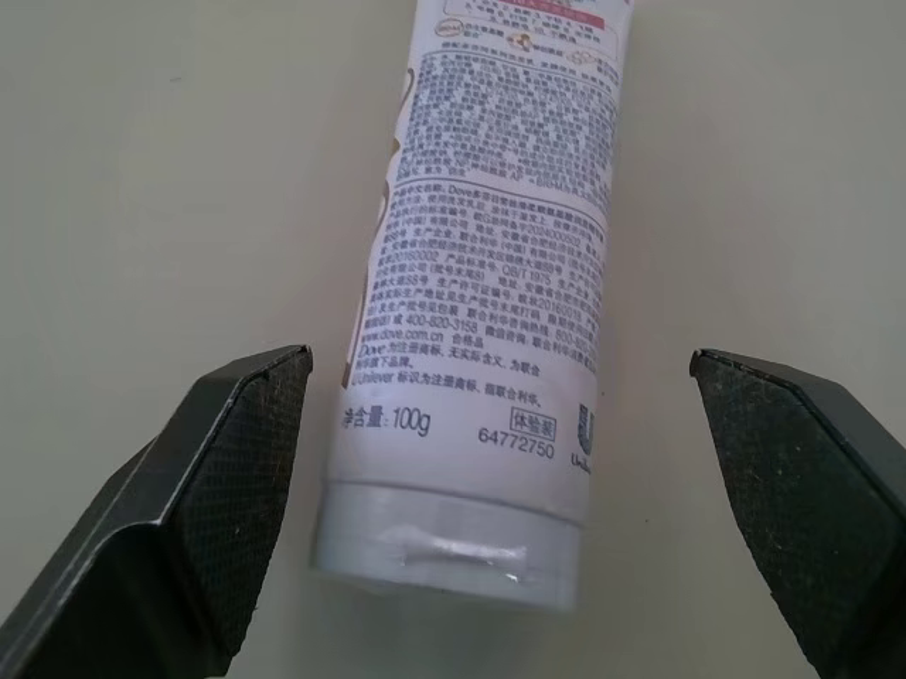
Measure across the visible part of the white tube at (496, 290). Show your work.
Actual span ~ 4.2 cm
Edge pixels: (368, 272), (600, 305)
Apparent span = sqrt((600 - 368)**2 + (305 - 272)**2) = 234 px
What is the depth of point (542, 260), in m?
0.099
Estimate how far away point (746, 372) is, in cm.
8.4
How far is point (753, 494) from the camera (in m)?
0.079
